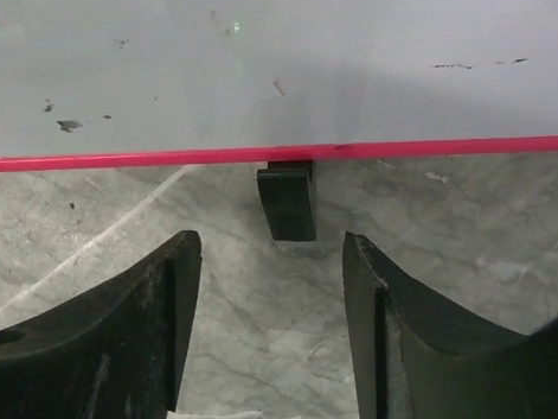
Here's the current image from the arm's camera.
Kindly provide the distance between the point at (450, 343) and the point at (213, 39).
A) 0.16 meters B) 0.07 meters C) 0.11 meters
B) 0.07 meters
Need depth of the point at (502, 129) from the camera.
A) 0.06 meters B) 0.13 meters
B) 0.13 meters
In this picture, how far from the camera is the point at (213, 39)?
A) 0.10 meters B) 0.02 meters C) 0.06 meters D) 0.03 meters
A) 0.10 meters
How much distance separates the camera from the point at (379, 294)?
A) 0.10 meters B) 0.04 meters C) 0.02 meters
A) 0.10 meters
